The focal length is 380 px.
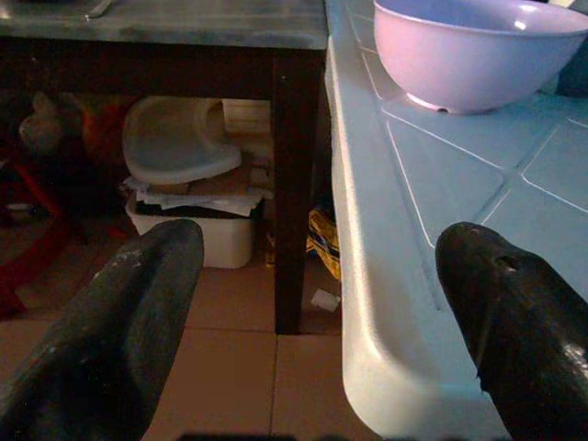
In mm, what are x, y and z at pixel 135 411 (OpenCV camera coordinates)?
(-28, 33, 65)

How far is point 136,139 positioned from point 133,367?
967mm

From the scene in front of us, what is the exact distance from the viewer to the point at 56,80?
0.47 meters

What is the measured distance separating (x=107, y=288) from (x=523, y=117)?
296 mm

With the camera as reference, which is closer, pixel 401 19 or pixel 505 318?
pixel 505 318

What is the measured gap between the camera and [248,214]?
86.3 cm

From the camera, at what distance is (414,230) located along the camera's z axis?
172mm

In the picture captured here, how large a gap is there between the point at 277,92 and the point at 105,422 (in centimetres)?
45.2

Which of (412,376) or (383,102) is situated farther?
(383,102)

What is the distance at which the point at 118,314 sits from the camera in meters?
0.06

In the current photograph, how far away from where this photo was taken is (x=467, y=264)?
87mm

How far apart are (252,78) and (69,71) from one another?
0.746 feet

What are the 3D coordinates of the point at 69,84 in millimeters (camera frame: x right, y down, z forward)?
(-293, -175, 478)

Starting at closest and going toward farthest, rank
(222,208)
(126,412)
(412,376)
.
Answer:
(126,412)
(412,376)
(222,208)

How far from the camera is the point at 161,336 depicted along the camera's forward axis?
7.3cm

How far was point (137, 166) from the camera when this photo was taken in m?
0.88

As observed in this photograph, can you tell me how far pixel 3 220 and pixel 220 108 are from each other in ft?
2.25

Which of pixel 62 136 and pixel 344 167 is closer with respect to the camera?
pixel 344 167

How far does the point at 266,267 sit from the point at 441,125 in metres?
0.79

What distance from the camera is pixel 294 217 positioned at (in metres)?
0.64

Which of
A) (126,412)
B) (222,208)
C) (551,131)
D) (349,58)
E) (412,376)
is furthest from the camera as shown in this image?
(222,208)

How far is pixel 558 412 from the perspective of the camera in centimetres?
6.0

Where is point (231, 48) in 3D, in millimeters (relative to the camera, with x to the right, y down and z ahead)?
(-77, -199, 432)
